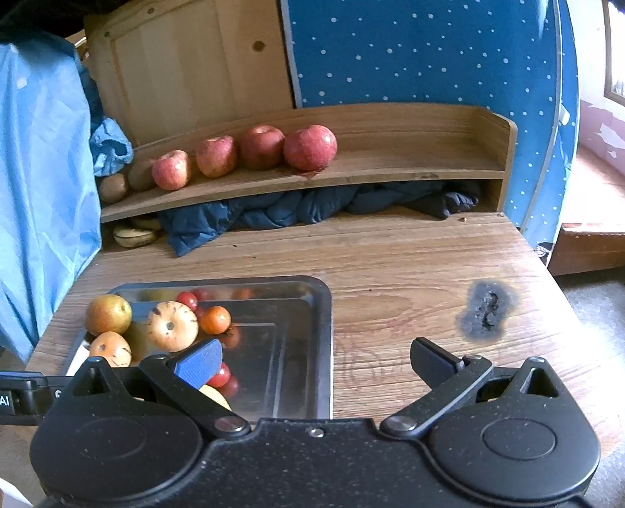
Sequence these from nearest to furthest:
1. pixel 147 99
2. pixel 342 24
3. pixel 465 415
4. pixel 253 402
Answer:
1. pixel 465 415
2. pixel 253 402
3. pixel 342 24
4. pixel 147 99

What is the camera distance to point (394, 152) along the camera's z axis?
39.0cm

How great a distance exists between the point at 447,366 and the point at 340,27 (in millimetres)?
424

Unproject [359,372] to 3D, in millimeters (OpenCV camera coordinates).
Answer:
(35, 84, 229)

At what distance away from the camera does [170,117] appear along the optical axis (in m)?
0.403

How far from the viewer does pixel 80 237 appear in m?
0.368

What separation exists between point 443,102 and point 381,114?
0.111m

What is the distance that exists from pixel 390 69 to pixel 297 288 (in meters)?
0.340

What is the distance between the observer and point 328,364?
225 mm

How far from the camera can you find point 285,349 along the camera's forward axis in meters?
0.255

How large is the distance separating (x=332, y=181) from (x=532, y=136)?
0.348 m

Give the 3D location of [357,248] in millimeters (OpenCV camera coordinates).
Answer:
(50, -25, 348)

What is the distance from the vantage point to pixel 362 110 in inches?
15.17

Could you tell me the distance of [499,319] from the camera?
0.241m

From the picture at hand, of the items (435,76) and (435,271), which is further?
(435,76)

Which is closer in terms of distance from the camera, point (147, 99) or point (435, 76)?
point (435, 76)

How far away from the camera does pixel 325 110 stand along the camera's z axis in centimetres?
38.9

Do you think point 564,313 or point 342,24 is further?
point 342,24

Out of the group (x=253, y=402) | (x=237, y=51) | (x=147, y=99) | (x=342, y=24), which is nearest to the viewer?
(x=253, y=402)

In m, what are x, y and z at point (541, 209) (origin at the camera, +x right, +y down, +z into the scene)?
(0.421, -0.113, 0.416)

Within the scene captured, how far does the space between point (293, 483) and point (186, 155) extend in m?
0.446

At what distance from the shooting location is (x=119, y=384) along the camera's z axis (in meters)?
0.063

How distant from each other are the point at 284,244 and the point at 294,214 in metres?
0.052
